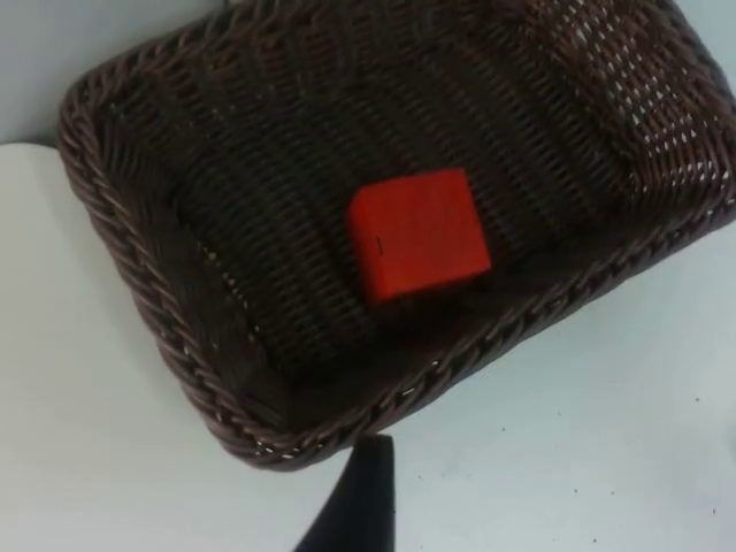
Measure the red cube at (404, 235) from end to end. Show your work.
Actual size: about 5.9 cm
Endpoints: (355, 249), (477, 216)
Apparent size = sqrt((477 - 355)^2 + (249 - 216)^2) = 126 px
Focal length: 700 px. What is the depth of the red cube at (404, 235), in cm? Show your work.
Depth = focal length * actual size / apparent size = 700 * 5.9 / 126 = 32.8 cm
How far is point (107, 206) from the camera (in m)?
0.294
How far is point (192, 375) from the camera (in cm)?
28.3
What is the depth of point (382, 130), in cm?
37.9
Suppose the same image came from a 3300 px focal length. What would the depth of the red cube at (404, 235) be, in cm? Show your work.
Depth = focal length * actual size / apparent size = 3300 * 5.9 / 126 = 154.5 cm
